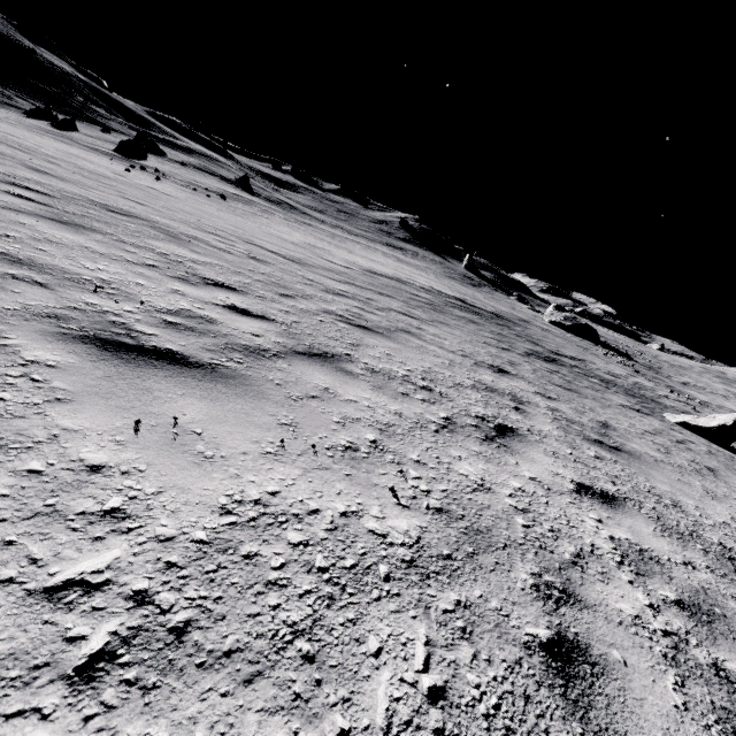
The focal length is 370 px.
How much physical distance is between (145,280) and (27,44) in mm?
71494

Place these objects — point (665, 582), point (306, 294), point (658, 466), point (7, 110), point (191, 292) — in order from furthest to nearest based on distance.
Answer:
point (7, 110)
point (306, 294)
point (658, 466)
point (191, 292)
point (665, 582)

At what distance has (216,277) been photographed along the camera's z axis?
18.0 feet

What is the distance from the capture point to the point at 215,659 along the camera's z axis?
1.01 m

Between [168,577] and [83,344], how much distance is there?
5.91 feet

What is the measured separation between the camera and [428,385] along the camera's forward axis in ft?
15.0

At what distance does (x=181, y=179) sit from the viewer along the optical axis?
24406 millimetres

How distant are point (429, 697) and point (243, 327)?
134 inches

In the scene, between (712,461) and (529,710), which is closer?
(529,710)

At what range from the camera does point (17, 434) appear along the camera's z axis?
1.47 metres

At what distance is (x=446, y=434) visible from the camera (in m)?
3.32

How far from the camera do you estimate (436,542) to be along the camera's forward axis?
1.85 m

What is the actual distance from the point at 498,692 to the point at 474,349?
8.46 meters

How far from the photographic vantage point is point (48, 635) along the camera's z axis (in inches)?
36.3

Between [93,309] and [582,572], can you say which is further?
[93,309]

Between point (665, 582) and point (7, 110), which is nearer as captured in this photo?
point (665, 582)

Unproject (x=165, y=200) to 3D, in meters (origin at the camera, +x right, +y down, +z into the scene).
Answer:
(-7.04, -5.80, 12.76)

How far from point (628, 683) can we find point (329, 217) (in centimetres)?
6984

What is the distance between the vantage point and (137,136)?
134ft

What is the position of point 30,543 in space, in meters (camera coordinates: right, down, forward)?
(-1.01, 0.53, 1.11)

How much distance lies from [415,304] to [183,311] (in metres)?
10.6

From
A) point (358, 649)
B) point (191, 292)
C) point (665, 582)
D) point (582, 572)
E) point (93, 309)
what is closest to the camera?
point (358, 649)

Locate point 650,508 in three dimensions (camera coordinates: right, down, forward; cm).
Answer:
(276, 138, 359)
